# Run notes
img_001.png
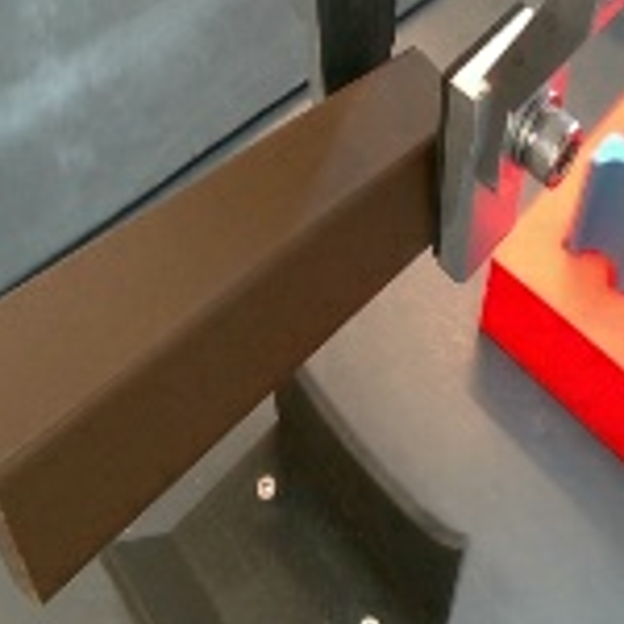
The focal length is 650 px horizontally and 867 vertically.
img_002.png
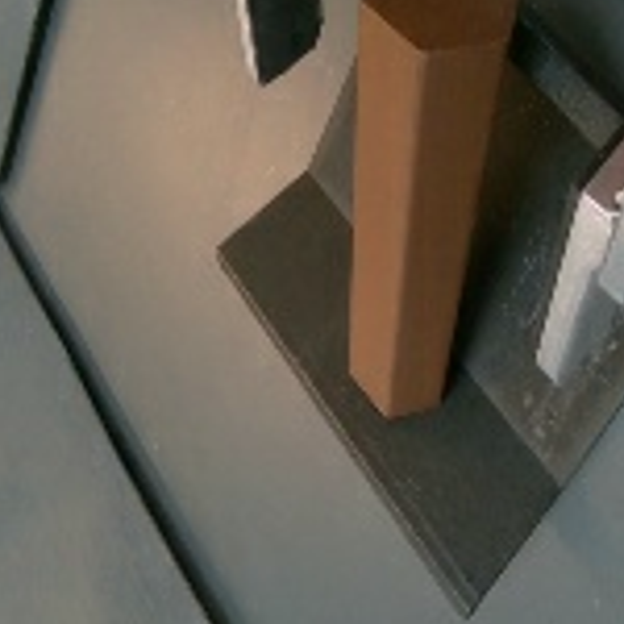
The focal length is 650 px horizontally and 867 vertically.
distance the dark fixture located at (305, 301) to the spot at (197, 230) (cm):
8.7
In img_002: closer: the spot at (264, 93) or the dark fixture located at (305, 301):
dark fixture located at (305, 301)
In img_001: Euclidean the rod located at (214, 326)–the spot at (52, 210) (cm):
35.3
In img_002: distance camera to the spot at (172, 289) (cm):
29.8
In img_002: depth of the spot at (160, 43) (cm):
28.8
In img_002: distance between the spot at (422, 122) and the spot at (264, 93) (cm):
14.1
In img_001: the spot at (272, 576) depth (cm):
31.7
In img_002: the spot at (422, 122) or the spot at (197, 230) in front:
spot at (422, 122)
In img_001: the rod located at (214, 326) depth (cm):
10.7
